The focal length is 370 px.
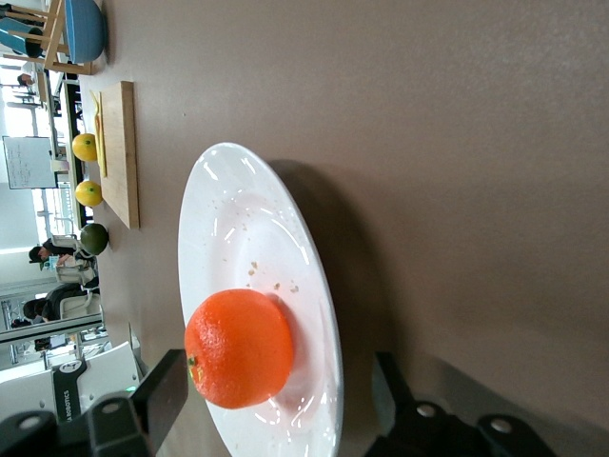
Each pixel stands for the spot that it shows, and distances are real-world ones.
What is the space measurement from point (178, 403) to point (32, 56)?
111.1 cm

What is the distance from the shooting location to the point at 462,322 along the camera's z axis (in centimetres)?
14.5

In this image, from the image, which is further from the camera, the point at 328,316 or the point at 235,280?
the point at 235,280

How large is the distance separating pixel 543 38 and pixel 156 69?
458mm

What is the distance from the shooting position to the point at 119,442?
89 millimetres

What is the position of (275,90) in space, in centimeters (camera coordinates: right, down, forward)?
(-2.1, -9.1, 24.0)

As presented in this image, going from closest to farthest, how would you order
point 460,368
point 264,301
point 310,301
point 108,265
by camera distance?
1. point 460,368
2. point 310,301
3. point 264,301
4. point 108,265

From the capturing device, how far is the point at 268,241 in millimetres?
246

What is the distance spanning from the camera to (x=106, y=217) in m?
0.967

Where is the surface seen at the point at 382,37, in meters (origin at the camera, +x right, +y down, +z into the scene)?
(0.034, -0.087, 0.165)

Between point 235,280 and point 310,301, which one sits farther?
point 235,280

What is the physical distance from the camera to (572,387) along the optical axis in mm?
116

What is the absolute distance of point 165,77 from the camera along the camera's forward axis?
43.3 cm

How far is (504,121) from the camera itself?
0.410 feet

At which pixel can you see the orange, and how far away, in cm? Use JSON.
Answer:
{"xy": [238, 347], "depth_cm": 20.7}

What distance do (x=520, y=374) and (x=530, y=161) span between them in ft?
0.243

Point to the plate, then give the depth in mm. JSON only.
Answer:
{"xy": [238, 228], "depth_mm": 276}

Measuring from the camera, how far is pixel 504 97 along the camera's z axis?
124 millimetres

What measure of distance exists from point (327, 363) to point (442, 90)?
0.433 feet
